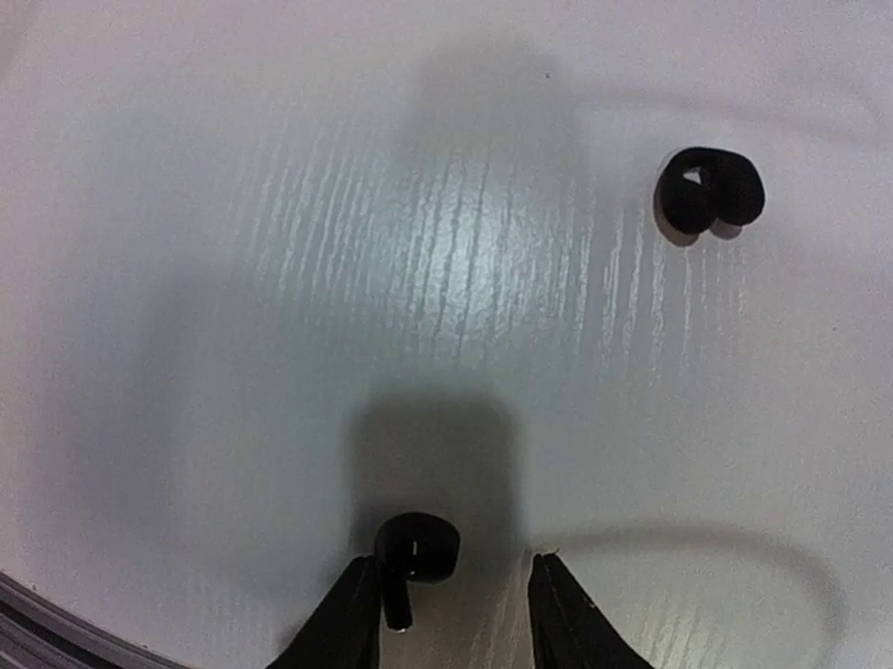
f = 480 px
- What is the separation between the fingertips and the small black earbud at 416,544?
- 11 mm
